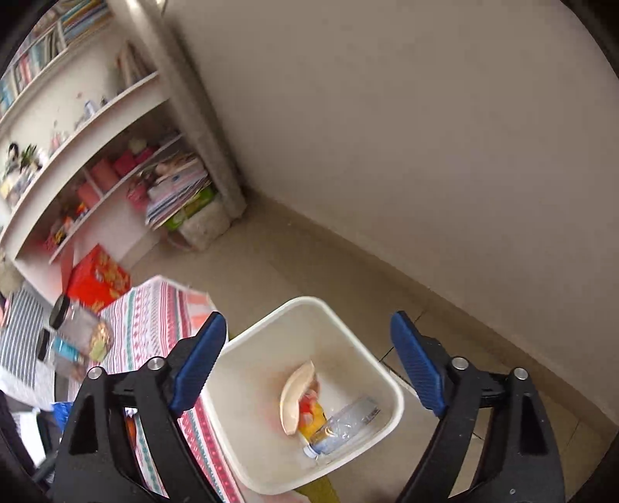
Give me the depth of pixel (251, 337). 32.8 cm.
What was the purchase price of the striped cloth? The photo cannot show that.
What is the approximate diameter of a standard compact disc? A standard compact disc is approximately 12 centimetres in diameter.
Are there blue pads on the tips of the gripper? Yes, both gripper tips have blue pads.
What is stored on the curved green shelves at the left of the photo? The curved shelves are white rather than green, and they hold various small items.
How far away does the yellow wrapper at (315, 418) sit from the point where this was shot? 40.1 cm.
